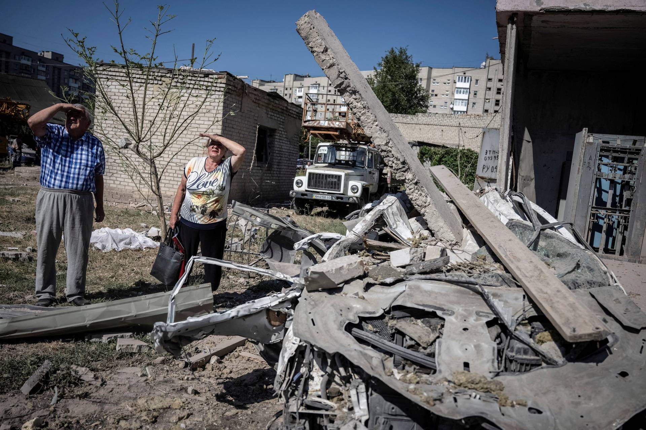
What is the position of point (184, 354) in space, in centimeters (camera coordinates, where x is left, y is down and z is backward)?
(113, 114, -332)

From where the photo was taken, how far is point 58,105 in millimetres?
3455

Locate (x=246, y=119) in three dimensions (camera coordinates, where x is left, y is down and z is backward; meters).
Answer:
(2.08, -2.60, -11.04)

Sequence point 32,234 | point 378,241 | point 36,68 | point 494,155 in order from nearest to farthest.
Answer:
point 378,241 → point 32,234 → point 494,155 → point 36,68

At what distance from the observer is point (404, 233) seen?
12.2ft

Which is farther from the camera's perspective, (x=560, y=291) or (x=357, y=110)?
(x=357, y=110)

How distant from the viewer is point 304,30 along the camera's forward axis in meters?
4.20

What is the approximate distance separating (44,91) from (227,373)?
109 ft

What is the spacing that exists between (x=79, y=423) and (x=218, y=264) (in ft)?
4.01

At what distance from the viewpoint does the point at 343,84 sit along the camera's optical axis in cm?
420

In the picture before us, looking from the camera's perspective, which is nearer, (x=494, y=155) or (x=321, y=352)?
(x=321, y=352)

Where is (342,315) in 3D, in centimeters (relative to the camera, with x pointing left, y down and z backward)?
(-11, 56, -226)

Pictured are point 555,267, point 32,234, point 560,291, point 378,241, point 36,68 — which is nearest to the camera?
point 560,291

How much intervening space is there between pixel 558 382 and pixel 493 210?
2339 millimetres

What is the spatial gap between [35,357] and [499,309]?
321 centimetres

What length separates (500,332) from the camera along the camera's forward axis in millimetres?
2143

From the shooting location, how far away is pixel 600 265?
113 inches

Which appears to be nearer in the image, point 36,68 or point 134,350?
point 134,350

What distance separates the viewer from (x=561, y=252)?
309 cm

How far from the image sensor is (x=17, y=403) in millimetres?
2533

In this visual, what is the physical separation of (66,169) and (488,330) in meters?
3.72

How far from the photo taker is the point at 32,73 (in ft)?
194

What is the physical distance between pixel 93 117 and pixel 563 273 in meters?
5.74
